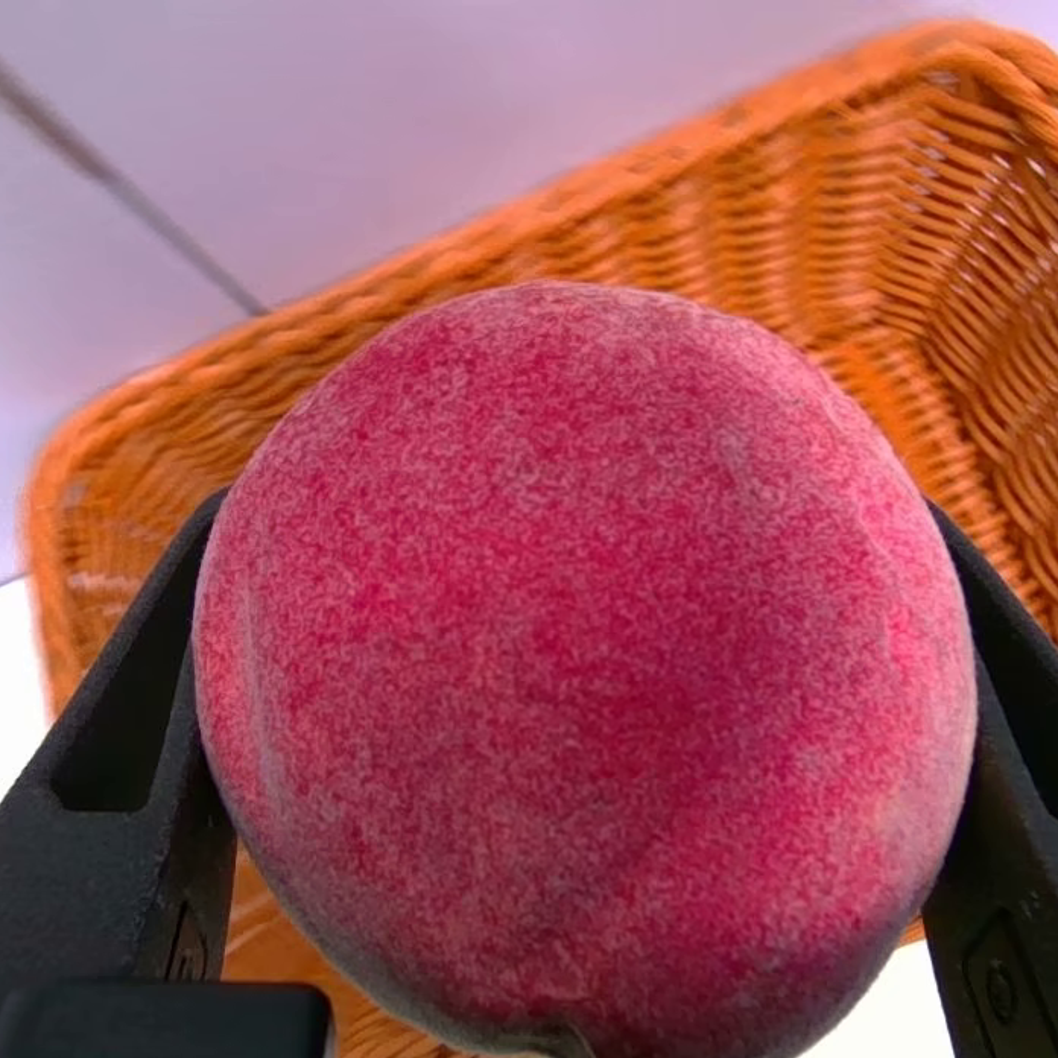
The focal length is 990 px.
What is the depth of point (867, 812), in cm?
6.9
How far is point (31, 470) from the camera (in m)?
0.286
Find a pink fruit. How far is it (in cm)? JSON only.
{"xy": [587, 663], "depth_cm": 7.0}
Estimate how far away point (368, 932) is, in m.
0.072
